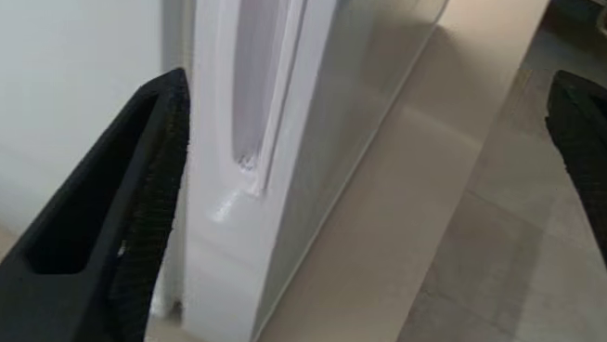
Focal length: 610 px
(1) I'd like the distance from the camera to the spot at pixel (471, 103). (Unit: inches)
Solution: About 20.7 inches from the camera.
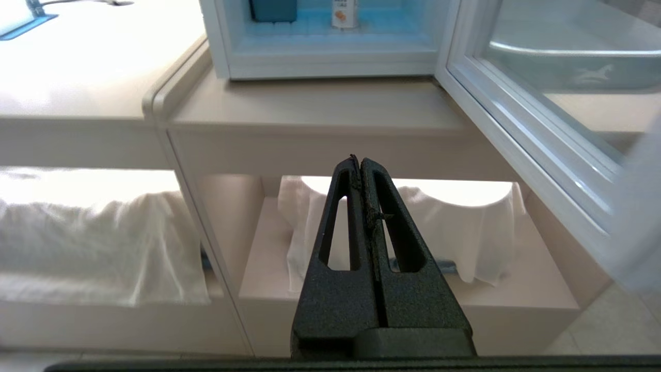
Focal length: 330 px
(2) I'd like the distance from the camera to the spot at pixel (293, 281). (Unit: inches)
Solution: About 33.0 inches from the camera.
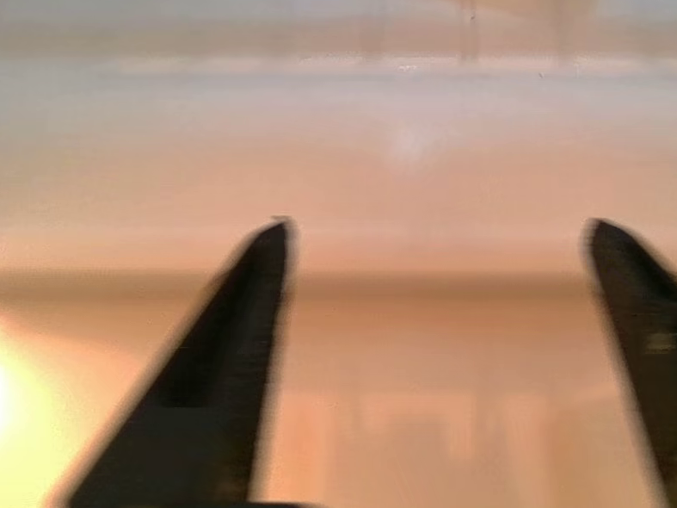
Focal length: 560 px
(3) I'd like the distance from the camera to the spot at pixel (636, 127). (Unit: inches)
Solution: About 6.6 inches from the camera.
